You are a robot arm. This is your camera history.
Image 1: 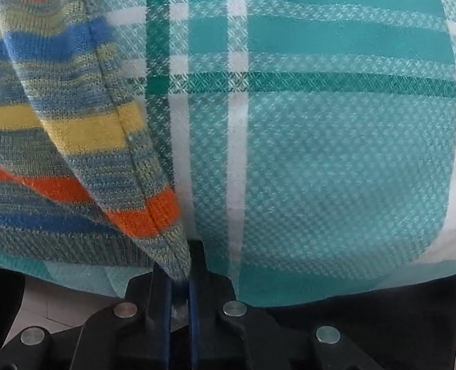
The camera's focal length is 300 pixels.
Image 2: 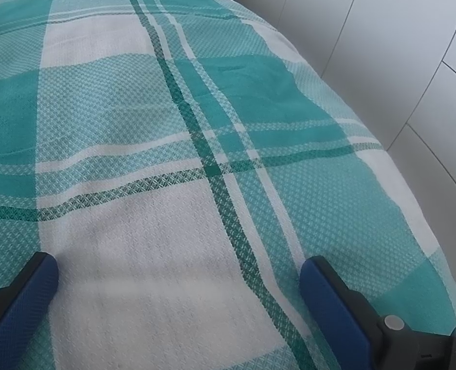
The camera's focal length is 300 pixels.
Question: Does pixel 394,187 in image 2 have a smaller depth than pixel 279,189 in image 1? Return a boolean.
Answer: false

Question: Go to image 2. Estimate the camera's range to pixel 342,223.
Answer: 124 mm

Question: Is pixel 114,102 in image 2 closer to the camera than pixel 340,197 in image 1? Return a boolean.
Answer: false

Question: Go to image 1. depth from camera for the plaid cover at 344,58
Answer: 80 mm

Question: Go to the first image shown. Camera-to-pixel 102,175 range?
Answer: 83 mm

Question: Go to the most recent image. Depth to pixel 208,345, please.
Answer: 82 mm

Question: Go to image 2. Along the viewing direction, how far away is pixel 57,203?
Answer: 95 mm

